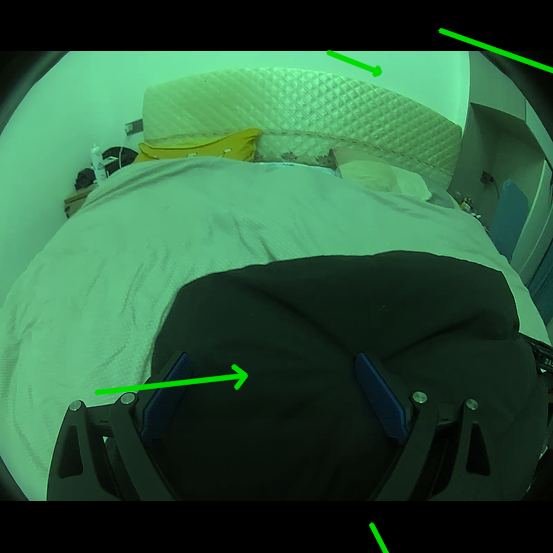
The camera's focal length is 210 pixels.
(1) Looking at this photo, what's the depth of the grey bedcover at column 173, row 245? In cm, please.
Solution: 35.3cm
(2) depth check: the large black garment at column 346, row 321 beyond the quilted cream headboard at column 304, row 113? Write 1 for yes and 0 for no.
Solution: 0
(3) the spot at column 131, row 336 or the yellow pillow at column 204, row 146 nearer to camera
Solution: the spot at column 131, row 336
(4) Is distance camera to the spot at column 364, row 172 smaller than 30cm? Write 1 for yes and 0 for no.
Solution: 0
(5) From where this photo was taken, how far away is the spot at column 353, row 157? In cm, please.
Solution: 72.1cm
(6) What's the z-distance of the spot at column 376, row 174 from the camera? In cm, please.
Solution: 65.1cm
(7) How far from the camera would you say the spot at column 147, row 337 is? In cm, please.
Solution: 22.8cm
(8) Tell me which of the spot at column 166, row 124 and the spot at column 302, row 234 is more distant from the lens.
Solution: the spot at column 166, row 124
